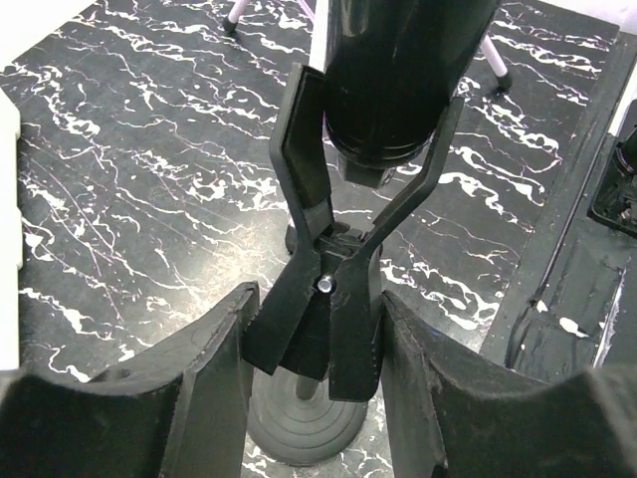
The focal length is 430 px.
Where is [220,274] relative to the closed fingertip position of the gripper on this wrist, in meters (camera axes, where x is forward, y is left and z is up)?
(0.284, 0.098, -0.016)

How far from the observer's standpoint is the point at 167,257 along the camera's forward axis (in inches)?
17.47

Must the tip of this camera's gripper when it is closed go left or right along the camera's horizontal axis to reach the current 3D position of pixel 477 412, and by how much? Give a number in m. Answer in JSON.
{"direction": "right", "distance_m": 0.020}

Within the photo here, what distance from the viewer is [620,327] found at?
397 millimetres

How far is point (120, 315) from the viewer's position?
41.5 centimetres

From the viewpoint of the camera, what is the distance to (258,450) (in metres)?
0.355

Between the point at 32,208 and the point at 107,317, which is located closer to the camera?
the point at 107,317

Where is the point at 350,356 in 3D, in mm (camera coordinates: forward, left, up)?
(114, -9, -31)

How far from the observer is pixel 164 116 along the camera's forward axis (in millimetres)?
541

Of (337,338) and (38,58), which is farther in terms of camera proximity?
(38,58)

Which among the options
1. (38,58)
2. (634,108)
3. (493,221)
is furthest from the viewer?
(38,58)

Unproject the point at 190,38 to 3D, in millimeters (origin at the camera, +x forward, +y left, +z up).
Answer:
(612, 182, 285)

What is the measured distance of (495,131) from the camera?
1.697ft

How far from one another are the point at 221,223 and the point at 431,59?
0.396 meters

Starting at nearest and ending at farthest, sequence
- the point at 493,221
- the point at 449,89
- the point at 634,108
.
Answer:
the point at 449,89 → the point at 493,221 → the point at 634,108

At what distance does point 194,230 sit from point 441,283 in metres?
0.261

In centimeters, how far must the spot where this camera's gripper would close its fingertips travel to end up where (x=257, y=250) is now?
30.3

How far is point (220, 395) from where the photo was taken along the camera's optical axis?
9.2 cm

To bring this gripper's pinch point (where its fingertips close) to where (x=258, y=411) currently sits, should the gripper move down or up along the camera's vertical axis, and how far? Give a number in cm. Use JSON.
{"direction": "down", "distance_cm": 12.6}

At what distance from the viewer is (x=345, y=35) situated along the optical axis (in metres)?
0.089

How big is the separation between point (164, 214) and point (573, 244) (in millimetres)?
436

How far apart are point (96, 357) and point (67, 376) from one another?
0.029 meters

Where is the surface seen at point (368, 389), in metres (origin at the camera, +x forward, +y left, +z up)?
(0.116, -0.014, -0.041)

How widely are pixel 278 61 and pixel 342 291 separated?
0.542 meters

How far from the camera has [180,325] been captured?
40.9 centimetres

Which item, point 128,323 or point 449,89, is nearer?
point 449,89
